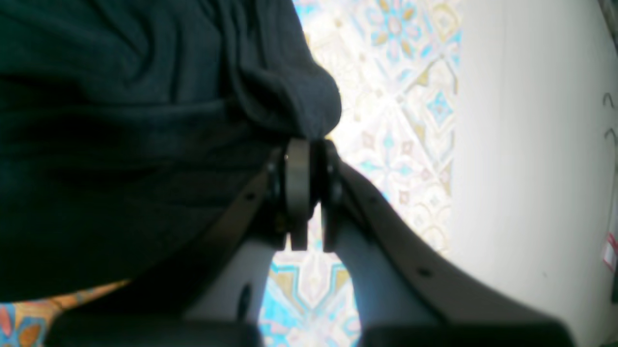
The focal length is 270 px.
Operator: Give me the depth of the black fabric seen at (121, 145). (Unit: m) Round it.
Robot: That's 0.14 metres.
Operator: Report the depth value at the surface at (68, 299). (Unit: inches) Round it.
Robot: Somewhere near 5 inches.
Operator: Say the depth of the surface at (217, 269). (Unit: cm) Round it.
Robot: About 6 centimetres from the camera.
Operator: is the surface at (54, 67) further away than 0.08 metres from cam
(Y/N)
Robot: Y.
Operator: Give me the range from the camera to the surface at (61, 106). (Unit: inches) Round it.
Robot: That's 5 inches.
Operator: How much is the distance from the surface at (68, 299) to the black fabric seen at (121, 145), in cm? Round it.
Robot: Roughly 8 centimetres in a straight line.
